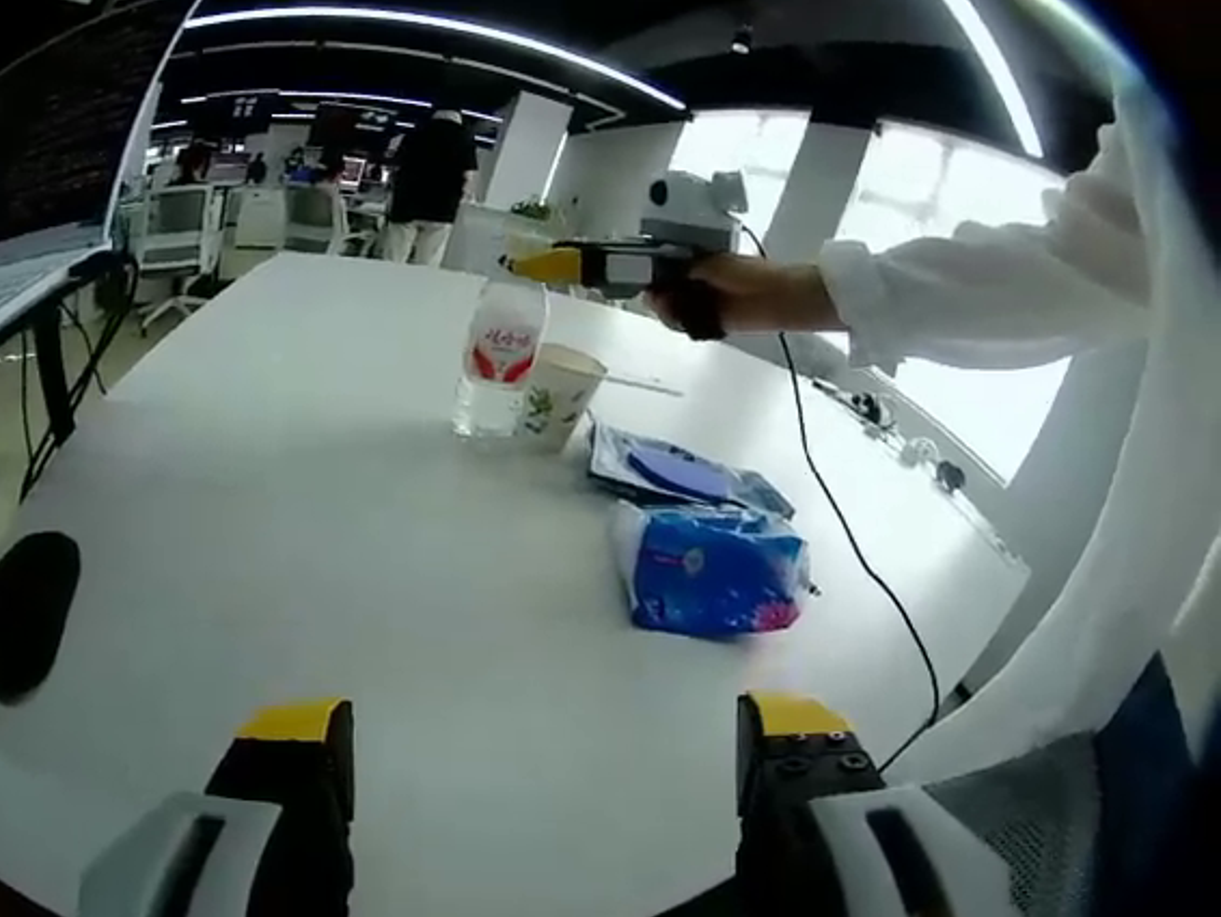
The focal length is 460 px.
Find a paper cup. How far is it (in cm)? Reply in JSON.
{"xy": [566, 376], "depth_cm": 36.3}
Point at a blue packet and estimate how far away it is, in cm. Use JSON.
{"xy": [715, 572], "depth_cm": 29.3}
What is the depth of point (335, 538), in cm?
25.2
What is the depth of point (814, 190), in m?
2.163
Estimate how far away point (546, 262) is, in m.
0.283
